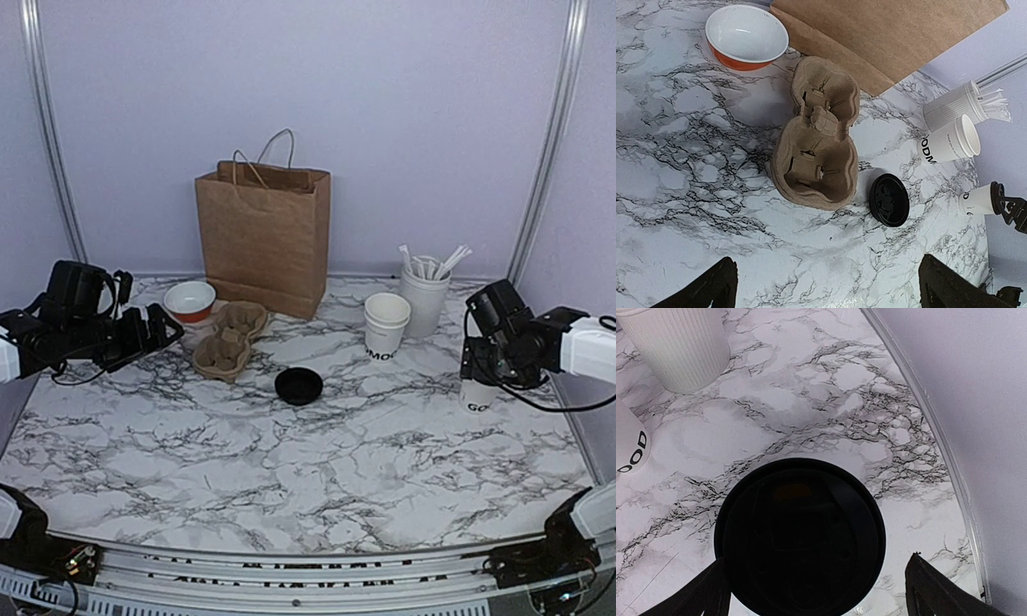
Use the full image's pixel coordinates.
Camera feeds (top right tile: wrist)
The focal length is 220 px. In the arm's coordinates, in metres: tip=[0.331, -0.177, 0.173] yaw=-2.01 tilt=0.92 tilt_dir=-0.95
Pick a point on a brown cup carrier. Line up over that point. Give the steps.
Brown cup carrier: at (814, 138)
Going straight down, the gripper lands at: (750, 246)
Error right in the image ~ 0.064 m
Error up in the image ~ 0.132 m
Image right, in the arm's axes = (cos(yaw), sin(yaw)) = (cos(-2.01), sin(-2.01)) = (-0.425, -0.905)
Image up, in the arm's axes = (-sin(yaw), cos(yaw)) = (0.905, -0.425)
Move = error right * image right + error up * image up = 0.064 * (-0.425, -0.905) + 0.132 * (0.905, -0.425) = (0.092, -0.114) m
New position = tip + move = (0.331, -0.177) + (0.092, -0.114) = (0.423, -0.291) m
Length of the move = sqrt(0.092**2 + (-0.114)**2) = 0.146 m
Lined up to begin with (within 0.02 m)? 0.146 >= 0.02, so no
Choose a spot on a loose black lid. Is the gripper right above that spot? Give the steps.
Loose black lid: at (888, 199)
Going straight down, the gripper lands at: (750, 246)
Error right in the image ~ 0.228 m
Error up in the image ~ 0.069 m
Image right, in the arm's axes = (cos(yaw), sin(yaw)) = (cos(-2.01), sin(-2.01)) = (-0.425, -0.905)
Image up, in the arm's axes = (-sin(yaw), cos(yaw)) = (0.905, -0.425)
Move = error right * image right + error up * image up = 0.228 * (-0.425, -0.905) + 0.069 * (0.905, -0.425) = (-0.034, -0.236) m
New position = tip + move = (0.331, -0.177) + (-0.034, -0.236) = (0.297, -0.413) m
Length of the move = sqrt((-0.034)**2 + (-0.236)**2) = 0.238 m
Lined up (within 0.02 m)? 0.238 >= 0.02, so no
